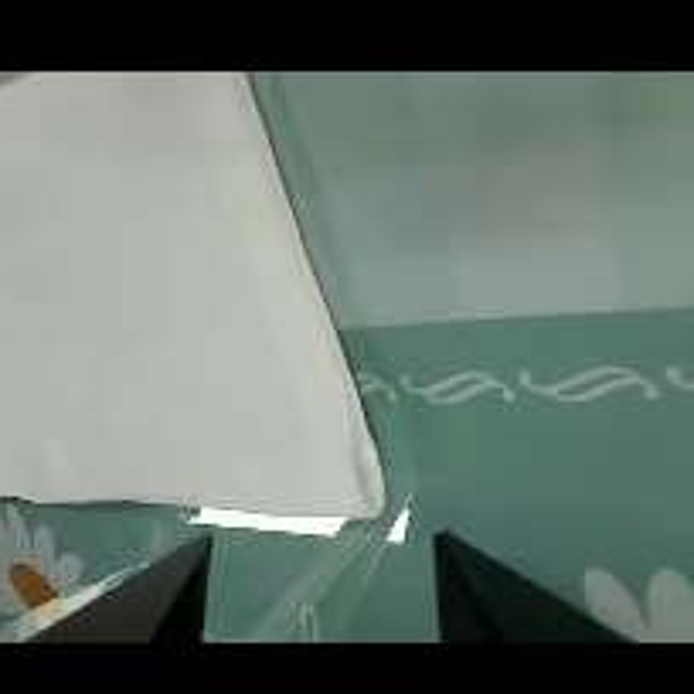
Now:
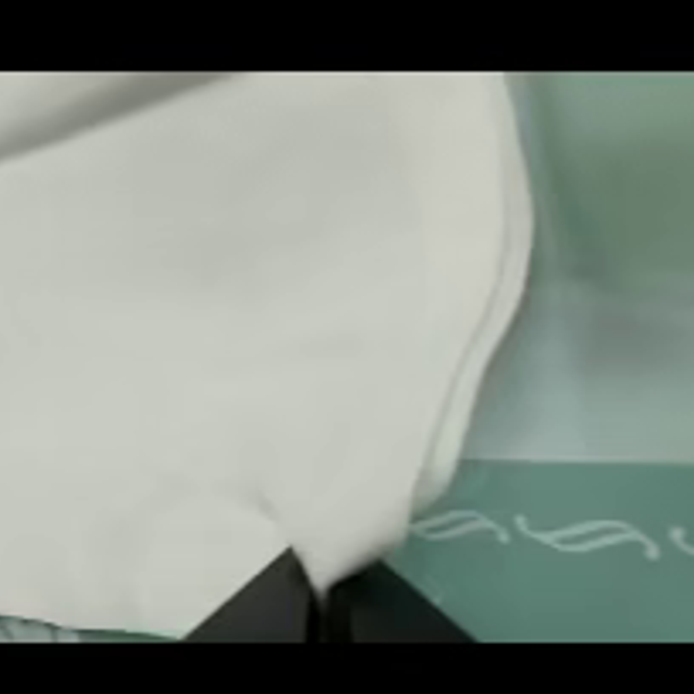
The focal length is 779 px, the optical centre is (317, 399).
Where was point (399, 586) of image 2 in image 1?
on the gripper
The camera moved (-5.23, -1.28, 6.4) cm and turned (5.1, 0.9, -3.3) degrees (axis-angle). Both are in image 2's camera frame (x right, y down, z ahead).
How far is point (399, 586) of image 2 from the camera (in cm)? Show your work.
Match in image 1: it moves with the camera, so can't triangulate
Estimated depth ≈ 15.8 cm
